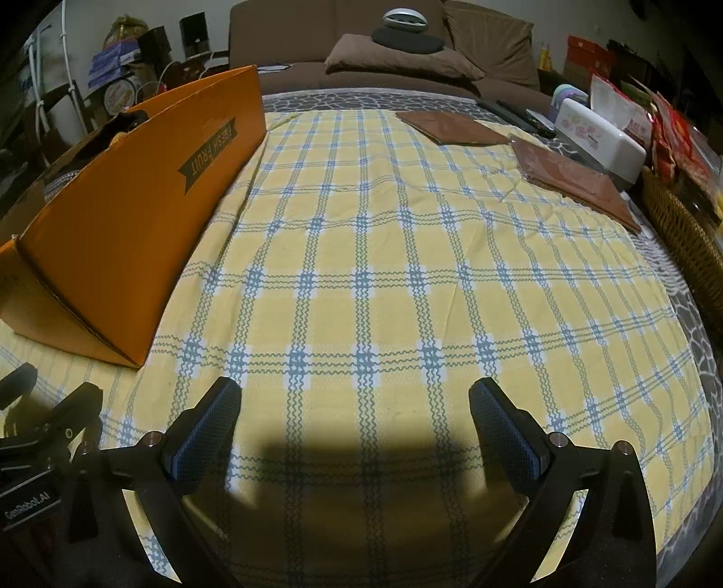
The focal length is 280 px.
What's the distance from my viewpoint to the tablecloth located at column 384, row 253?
6.1 inches.
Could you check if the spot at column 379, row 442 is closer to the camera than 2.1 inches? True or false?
False.
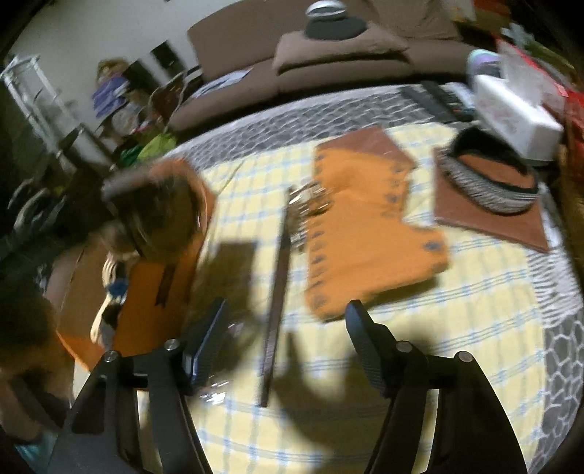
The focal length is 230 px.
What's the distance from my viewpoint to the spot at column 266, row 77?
30.9 inches.
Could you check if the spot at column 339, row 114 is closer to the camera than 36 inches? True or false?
True.
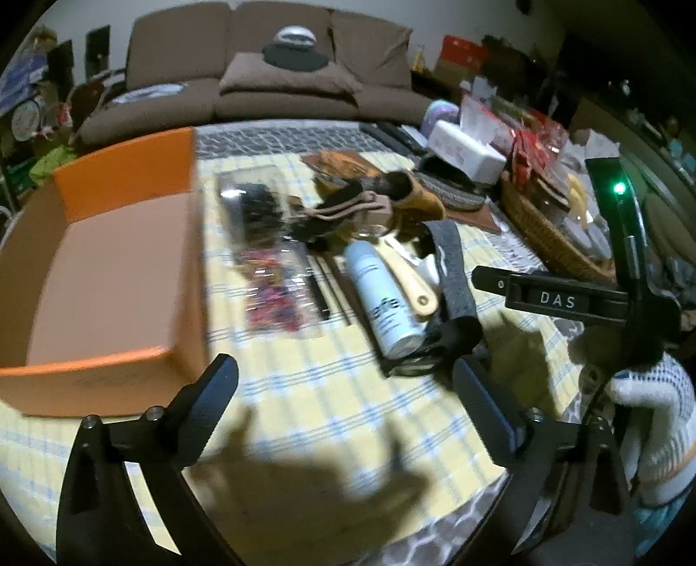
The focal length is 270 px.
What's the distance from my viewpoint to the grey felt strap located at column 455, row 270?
10.5 inches.
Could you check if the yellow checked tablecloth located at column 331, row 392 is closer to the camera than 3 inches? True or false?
False.
